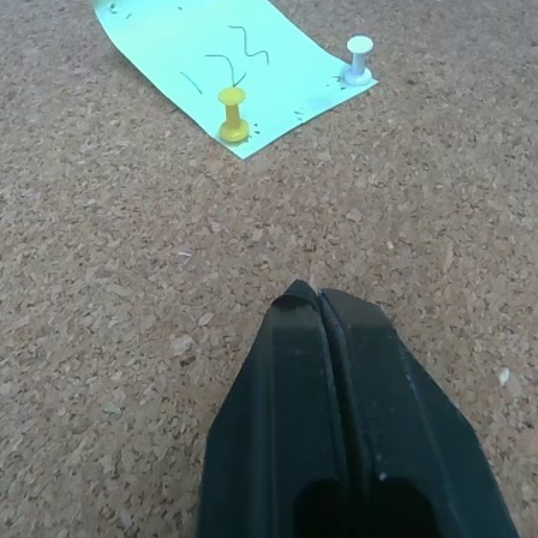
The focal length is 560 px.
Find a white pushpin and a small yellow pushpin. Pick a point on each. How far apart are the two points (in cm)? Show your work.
White pushpin: at (355, 75), depth ≈ 15.6 cm
Small yellow pushpin: at (233, 132), depth ≈ 14.1 cm
Offset across the image ≈ 3.8 cm
Depth offset = 15.6 - 14.1 = 1.5 cm
Distance = √(offset across the image² + depth offset²) = √(3.8² + 1.5²) = 4.1 cm
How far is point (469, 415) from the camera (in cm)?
9.2
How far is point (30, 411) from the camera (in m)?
0.096
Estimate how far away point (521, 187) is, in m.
0.127
